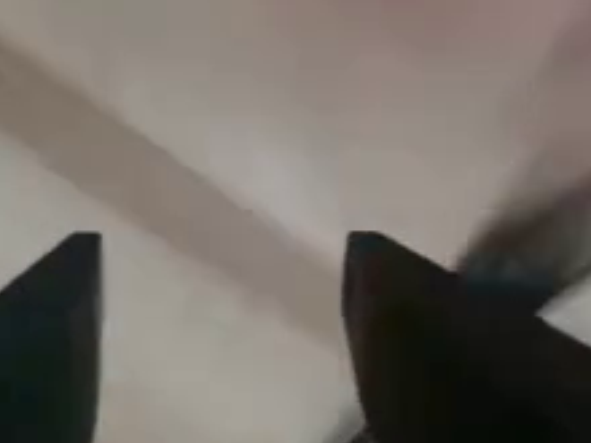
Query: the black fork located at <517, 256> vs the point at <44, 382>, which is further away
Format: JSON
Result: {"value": "black fork located at <517, 256>"}
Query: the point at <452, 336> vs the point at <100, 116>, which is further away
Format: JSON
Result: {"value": "point at <100, 116>"}
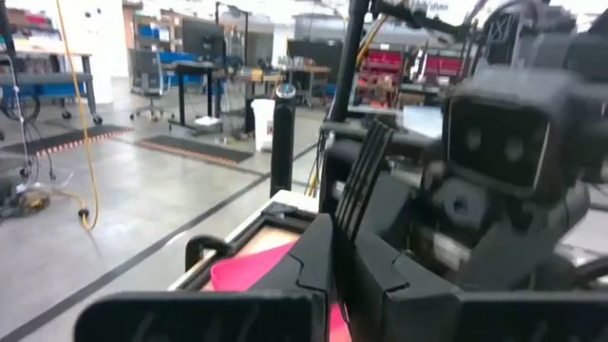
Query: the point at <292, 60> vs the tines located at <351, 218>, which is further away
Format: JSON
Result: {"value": "point at <292, 60>"}
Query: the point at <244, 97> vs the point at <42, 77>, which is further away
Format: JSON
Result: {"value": "point at <244, 97>"}
